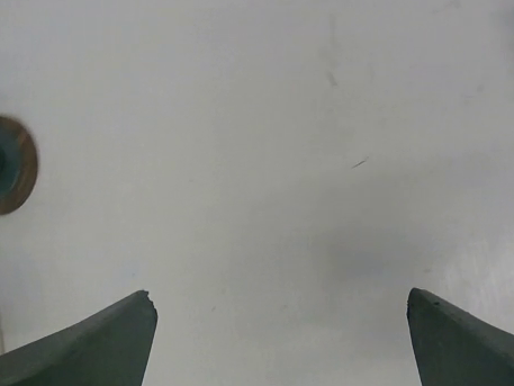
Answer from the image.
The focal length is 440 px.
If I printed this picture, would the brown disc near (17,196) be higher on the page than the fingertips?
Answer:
Yes.
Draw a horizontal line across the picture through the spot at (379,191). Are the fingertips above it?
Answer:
No.
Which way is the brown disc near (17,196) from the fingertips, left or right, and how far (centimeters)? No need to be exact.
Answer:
Compared with the fingertips, the brown disc near (17,196) sits off to the side by 24 cm left.
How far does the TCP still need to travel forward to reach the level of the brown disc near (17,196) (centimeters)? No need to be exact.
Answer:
Along the tool axis, the brown disc near (17,196) sits beyond the tool tip by 21 cm.
